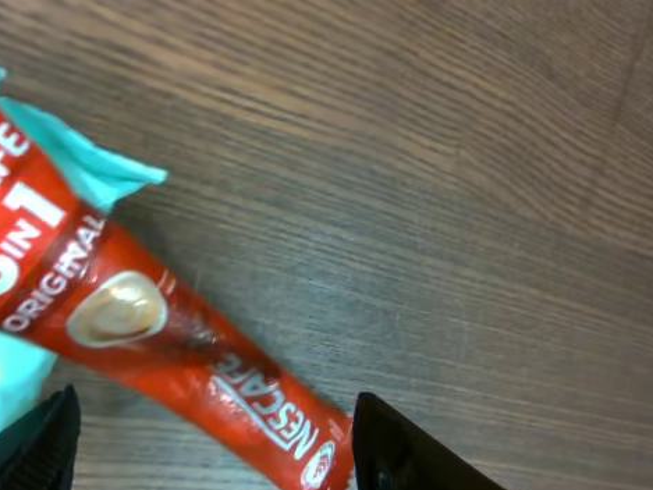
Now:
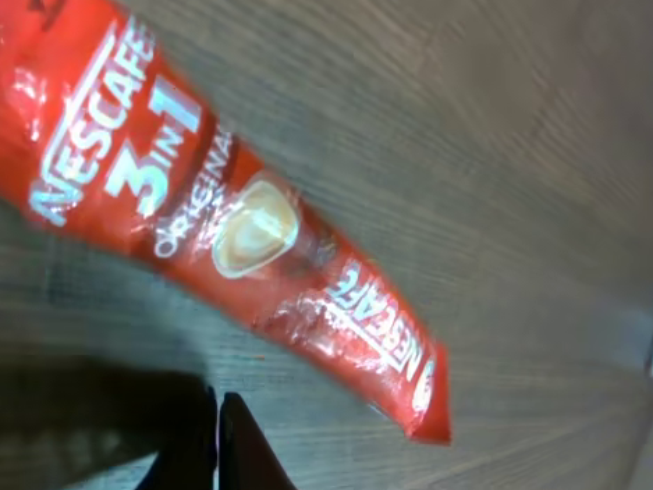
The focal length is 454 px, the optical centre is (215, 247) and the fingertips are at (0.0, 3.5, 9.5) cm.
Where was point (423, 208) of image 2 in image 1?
[472, 269]
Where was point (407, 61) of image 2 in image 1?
[440, 163]
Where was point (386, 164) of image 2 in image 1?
[431, 239]
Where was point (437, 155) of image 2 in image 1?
[483, 229]
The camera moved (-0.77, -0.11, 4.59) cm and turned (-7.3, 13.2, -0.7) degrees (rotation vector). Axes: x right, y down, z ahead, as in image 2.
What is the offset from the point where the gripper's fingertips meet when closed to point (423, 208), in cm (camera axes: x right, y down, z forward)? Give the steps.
Match in image 1: (472, 269)
Lens distortion: small
Corrected for the turn = (472, 269) rotated by (7.3, -13.2, 0.7) degrees = (348, 214)
Disparity in x = 348 - 423 = -75 px
Pixels from centre = 348 - 215 = 133 px
Depth = (focal length * move right - pixels from centre * move ahead) / disparity = (454 * (-0.77) - 133 * 4.59) / (-75) = (-349.58 - 610.47) / (-75) = -960.05 / (-75) = 12.8 cm
Right of the camera = (x - centre x) * depth / focal length = (423 - 215) * 12.8 / 454 = 5.9 cm
Down from the camera = (y - centre y) * depth / focal length = (208 - 247) * 12.8 / 454 = -1.1 cm
From the fingertips = (right, down, depth) - fingertips = (5.9, -1.1, 12.8) - (0.0, 3.5, 9.5) = (5.9, -4.6, 3.3) cm
Would the fingertips close on that exact spot? no
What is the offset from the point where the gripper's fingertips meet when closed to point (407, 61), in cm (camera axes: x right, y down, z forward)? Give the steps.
Match in image 1: (440, 163)
Lens distortion: small
Corrected for the turn = (440, 163) rotated by (7.3, -13.2, 0.7) degrees = (327, 113)
Disparity in x = 327 - 407 = -80 px
Pixels from centre = 327 - 215 = 112 px
Depth = (focal length * move right - pixels from centre * move ahead) / disparity = (454 * (-0.77) - 112 * 4.59) / (-80) = (-349.58 - 514.08) / (-80) = -863.66 / (-80) = 10.8 cm
Right of the camera = (x - centre x) * depth / focal length = (407 - 215) * 10.8 / 454 = 4.6 cm
Down from the camera = (y - centre y) * depth / focal length = (61 - 247) * 10.8 / 454 = -4.4 cm
From the fingertips = (right, down, depth) - fingertips = (4.6, -4.4, 10.8) - (0.0, 3.5, 9.5) = (4.6, -7.9, 1.3) cm
Would the fingertips close on that exact spot? no
